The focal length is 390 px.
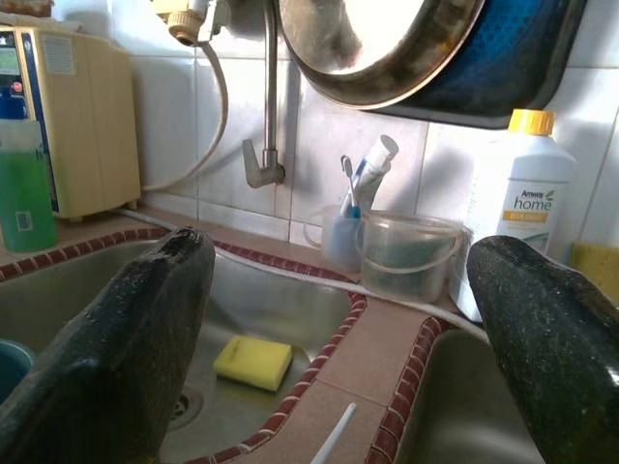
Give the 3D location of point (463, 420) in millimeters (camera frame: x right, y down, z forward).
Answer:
(182, 224, 454)

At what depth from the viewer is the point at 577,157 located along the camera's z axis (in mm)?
426

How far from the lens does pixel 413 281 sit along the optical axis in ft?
1.404

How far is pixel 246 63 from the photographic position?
581 millimetres

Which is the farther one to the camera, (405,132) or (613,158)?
(405,132)

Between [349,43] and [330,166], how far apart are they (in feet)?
0.573

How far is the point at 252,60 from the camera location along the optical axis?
0.575 meters

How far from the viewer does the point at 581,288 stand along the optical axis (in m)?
0.068

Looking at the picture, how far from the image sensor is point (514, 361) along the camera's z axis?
0.257ft

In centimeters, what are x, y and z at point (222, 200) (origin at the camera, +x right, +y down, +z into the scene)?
(-14.4, -4.6, 66.5)

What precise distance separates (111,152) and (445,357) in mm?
583

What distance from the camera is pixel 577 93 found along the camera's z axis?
0.415 metres

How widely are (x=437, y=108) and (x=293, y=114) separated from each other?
0.685 feet

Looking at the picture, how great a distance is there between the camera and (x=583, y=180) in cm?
42.9

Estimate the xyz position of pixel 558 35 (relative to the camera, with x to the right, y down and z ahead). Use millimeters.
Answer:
(243, -186, 378)

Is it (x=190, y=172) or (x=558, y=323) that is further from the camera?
(x=190, y=172)

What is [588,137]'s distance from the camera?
41.9cm

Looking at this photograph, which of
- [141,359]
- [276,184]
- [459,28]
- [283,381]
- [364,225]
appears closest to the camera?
[141,359]

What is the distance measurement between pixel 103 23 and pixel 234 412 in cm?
67.4

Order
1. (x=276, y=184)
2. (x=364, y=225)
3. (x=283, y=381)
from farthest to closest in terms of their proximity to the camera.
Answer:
1. (x=276, y=184)
2. (x=283, y=381)
3. (x=364, y=225)

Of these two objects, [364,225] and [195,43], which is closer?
[195,43]

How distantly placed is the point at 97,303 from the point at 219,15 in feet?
1.240

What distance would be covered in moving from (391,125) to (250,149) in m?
0.191
